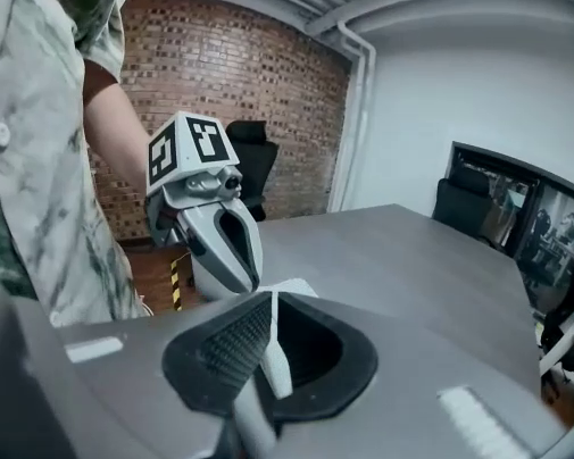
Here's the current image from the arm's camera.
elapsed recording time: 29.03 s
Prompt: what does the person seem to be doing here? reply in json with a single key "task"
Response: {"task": "using hand-held grippers to handle a thin white item over a table"}

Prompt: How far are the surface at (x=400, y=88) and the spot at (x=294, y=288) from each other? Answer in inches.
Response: 82.6 inches

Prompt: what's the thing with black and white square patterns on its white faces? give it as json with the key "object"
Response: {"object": "a marker cube mounted on a gripper"}

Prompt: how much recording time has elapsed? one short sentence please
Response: the elapsed recording time is 29.03 s.

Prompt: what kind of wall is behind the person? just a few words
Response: a brick wall

